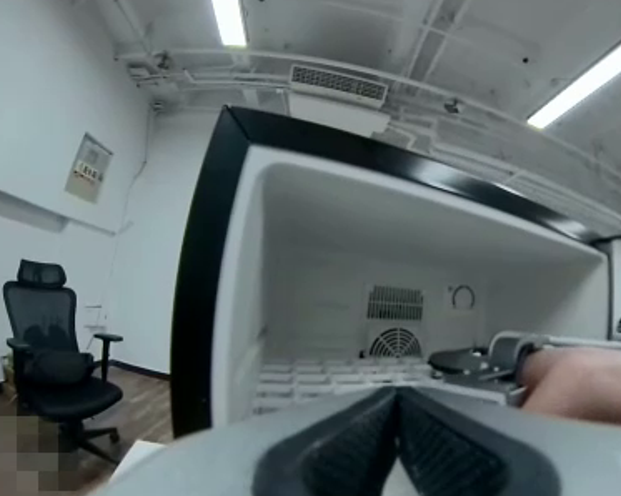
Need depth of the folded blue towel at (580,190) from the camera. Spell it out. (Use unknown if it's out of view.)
unknown
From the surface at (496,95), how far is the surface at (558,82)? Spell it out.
seventy-three centimetres
